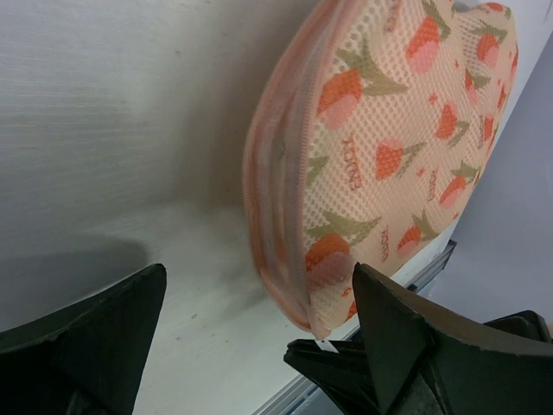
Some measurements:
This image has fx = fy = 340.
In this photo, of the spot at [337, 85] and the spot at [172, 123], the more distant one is the spot at [172, 123].
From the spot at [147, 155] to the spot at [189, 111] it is 2.3 centimetres.
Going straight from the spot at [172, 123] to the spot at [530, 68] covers 60.5 centimetres.
